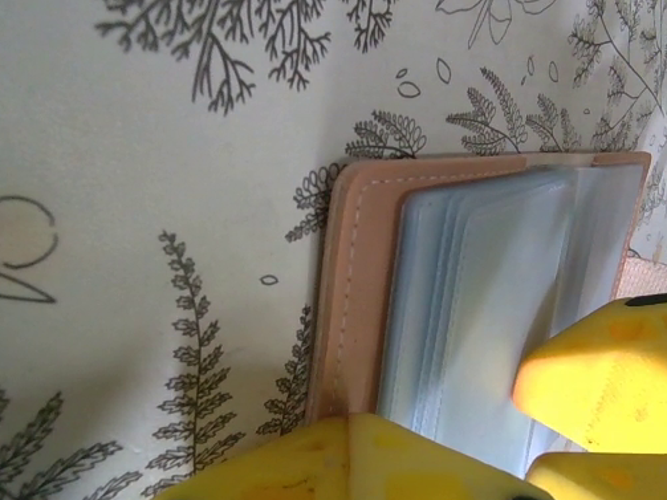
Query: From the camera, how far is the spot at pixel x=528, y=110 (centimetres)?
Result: 12.0
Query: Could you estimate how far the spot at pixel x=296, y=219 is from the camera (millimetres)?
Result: 75
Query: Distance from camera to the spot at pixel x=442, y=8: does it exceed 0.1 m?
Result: No.
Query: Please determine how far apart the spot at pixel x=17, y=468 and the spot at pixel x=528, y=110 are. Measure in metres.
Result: 0.116
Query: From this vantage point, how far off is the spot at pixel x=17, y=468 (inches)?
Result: 2.2
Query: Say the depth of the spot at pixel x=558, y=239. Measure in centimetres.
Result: 13.0
